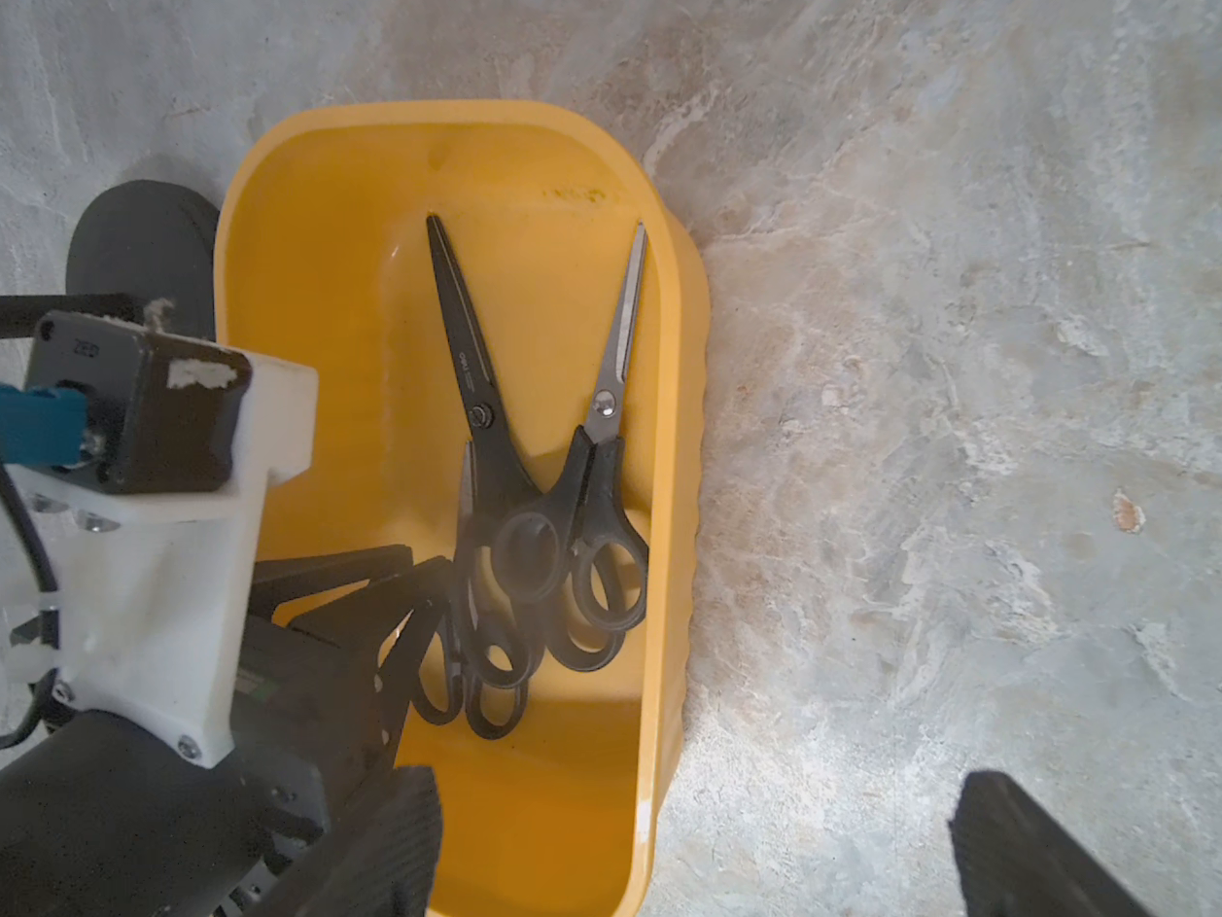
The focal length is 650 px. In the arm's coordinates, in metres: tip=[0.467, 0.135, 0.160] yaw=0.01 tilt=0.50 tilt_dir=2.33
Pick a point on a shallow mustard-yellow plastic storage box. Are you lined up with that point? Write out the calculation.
Shallow mustard-yellow plastic storage box: at (538, 193)
Going straight down, the gripper lands at: (840, 536)
Gap right in the picture ≈ -0.112 m
Gap up in the picture ≈ 0.114 m
Picture right, in the arm's axes = (cos(yaw), sin(yaw)) = (cos(0.01), sin(0.01)) = (1.000, 0.010)
Picture up, in the arm's axes = (-sin(yaw), cos(yaw)) = (-0.010, 1.000)
Move = gap right * picture right + gap up * picture up = -0.112 * (1.000, 0.010) + 0.114 * (-0.010, 1.000) = (-0.113, 0.113) m
New position = tip + move = (0.467, 0.135) + (-0.113, 0.113) = (0.354, 0.248) m
Length of the move = sqrt((-0.113)^2 + 0.113^2) = 0.160 m
Lined up (within 0.02 m)? 0.160 >= 0.02, so no
